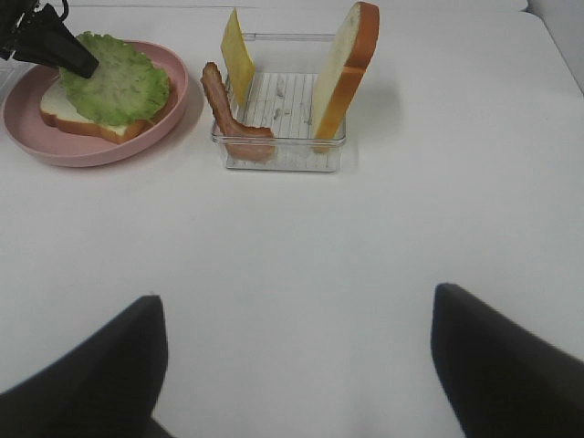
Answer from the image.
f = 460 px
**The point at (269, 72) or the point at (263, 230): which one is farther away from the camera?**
point at (269, 72)

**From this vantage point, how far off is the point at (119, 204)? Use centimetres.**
44.9

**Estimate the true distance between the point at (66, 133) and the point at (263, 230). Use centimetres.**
25.6

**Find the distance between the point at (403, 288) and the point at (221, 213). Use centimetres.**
18.2

